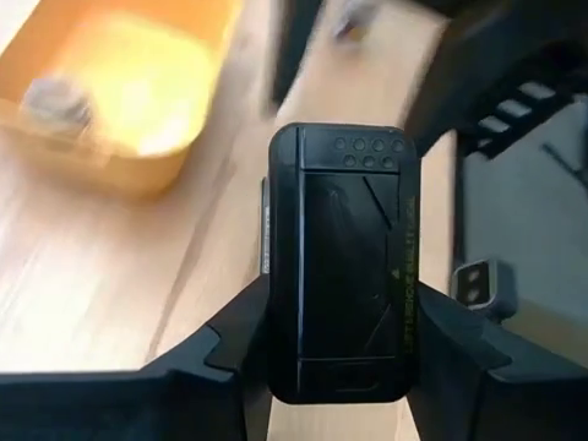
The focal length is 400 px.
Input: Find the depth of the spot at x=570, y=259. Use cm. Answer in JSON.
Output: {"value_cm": 161.5}
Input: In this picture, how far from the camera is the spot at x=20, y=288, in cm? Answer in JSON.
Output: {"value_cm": 24.8}
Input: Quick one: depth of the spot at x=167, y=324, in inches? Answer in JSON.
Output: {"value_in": 10.6}
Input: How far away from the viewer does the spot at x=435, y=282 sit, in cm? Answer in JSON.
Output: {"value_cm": 36.8}
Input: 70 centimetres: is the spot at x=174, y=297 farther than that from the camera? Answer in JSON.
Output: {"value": false}
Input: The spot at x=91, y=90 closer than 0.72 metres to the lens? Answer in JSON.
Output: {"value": true}
